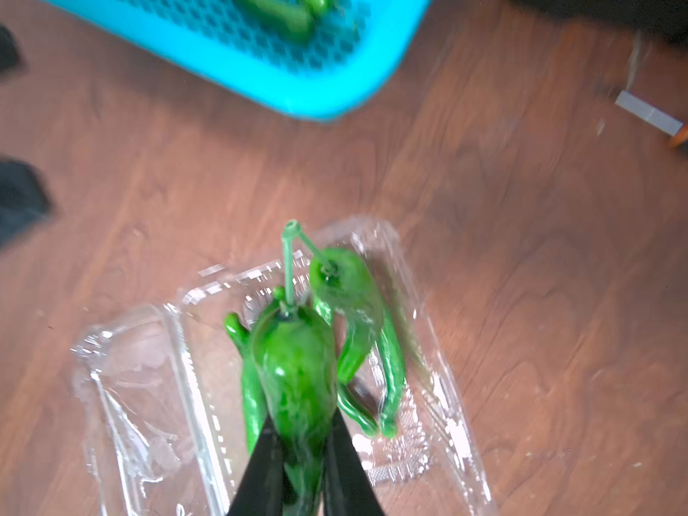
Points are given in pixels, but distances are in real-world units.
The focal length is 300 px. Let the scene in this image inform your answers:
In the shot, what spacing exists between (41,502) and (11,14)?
379mm

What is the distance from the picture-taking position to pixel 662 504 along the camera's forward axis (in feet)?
0.638

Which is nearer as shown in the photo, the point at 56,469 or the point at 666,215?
the point at 666,215

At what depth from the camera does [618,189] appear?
197 mm

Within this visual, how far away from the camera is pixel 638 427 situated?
0.195 meters

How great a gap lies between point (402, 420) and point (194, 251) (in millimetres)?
180

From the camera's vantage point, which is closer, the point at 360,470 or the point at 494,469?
the point at 360,470

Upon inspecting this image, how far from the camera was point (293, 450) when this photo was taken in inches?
2.95

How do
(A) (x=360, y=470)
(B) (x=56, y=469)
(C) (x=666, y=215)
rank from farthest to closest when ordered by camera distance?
(B) (x=56, y=469) > (C) (x=666, y=215) > (A) (x=360, y=470)

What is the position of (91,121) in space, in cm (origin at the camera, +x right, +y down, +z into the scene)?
(-20.1, -10.1, 21.7)

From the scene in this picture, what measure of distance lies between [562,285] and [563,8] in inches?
6.02

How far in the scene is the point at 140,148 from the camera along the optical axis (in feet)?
0.703

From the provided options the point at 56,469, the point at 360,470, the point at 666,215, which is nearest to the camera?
the point at 360,470

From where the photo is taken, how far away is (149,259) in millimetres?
213

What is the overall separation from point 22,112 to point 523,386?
0.421 m

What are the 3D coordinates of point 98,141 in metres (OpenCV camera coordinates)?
(-0.195, -0.086, 0.216)

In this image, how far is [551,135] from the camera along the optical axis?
199 millimetres

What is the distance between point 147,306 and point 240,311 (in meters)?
0.075

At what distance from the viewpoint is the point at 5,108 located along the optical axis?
22.1 cm

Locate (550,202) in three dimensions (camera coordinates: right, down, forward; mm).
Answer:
(124, -31, 199)

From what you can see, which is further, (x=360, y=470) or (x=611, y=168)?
(x=611, y=168)

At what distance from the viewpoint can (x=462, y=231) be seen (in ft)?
0.660

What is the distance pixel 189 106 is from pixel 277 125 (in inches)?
2.78
